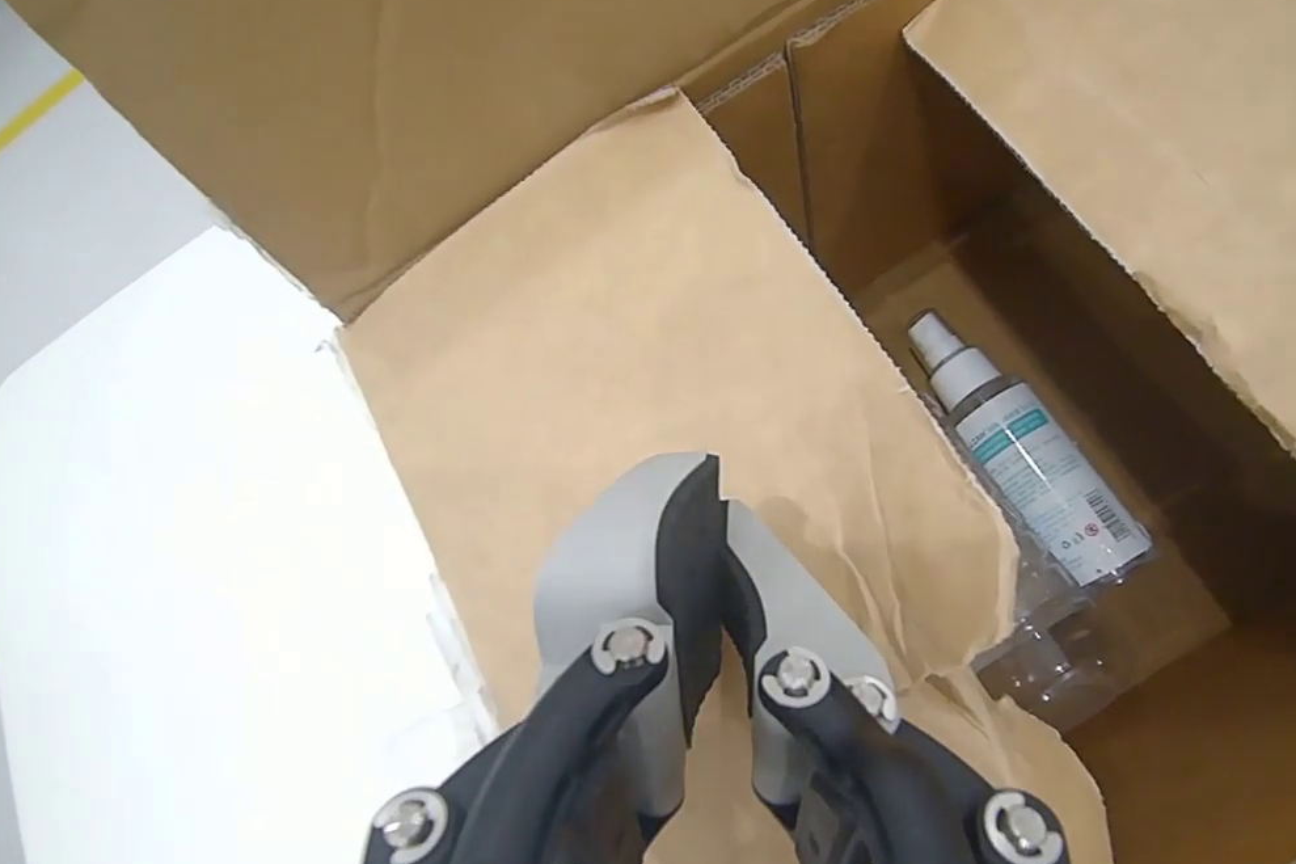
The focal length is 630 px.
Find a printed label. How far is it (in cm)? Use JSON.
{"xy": [1010, 434], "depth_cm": 25.8}
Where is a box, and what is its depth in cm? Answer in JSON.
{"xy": [1110, 93], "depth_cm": 14.8}
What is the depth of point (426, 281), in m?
0.177
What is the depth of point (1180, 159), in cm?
14.0
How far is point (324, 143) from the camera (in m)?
0.152
